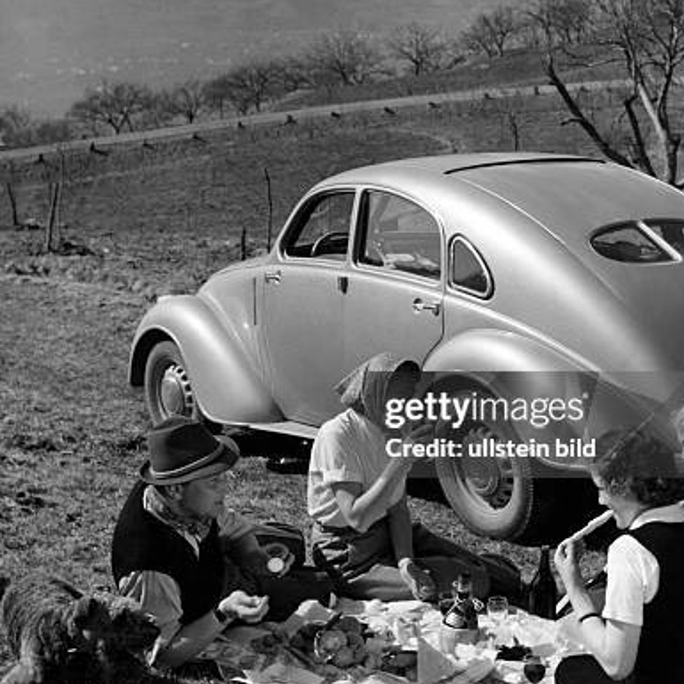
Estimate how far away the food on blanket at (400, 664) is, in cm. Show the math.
Edge pixels: (380, 664), (417, 664)
True size ≈ 14.5 cm
Size in the image = 417 − 380 = 37 px
Focal length ≈ 1310 px
Distance from the camera = focal length × true size / size in the image = 1310 × 14.5 / 37 = 513.4 cm
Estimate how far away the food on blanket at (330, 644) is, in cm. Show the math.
Edge pixels: (333, 628), (333, 663)
True size ≈ 14.0 cm
Size in the image = 663 − 628 = 35 px
Distance from the camera = focal length × true size / size in the image = 1310 × 14.0 / 35 = 524.0 cm
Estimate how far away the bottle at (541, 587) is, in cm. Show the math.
Edge pixels: (543, 547), (543, 618)
True size ≈ 30.9 cm
Size in the image = 618 − 547 = 71 px
Distance from the camera = focal length × true size / size in the image = 1310 × 30.9 / 71 = 570.1 cm
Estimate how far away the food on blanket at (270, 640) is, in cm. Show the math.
Edge pixels: (252, 641), (286, 641)
True size ≈ 13.7 cm
Size in the image = 286 − 252 = 34 px
Distance from the camera = focal length × true size / size in the image = 1310 × 13.7 / 34 = 527.9 cm
